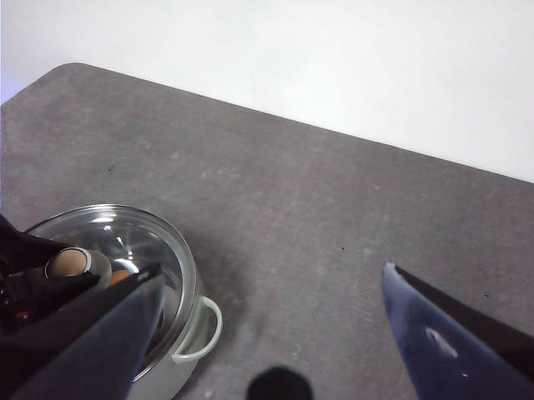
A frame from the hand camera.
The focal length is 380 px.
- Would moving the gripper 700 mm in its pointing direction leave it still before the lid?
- nope
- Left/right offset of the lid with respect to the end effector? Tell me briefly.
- Roughly 178 mm to the left.
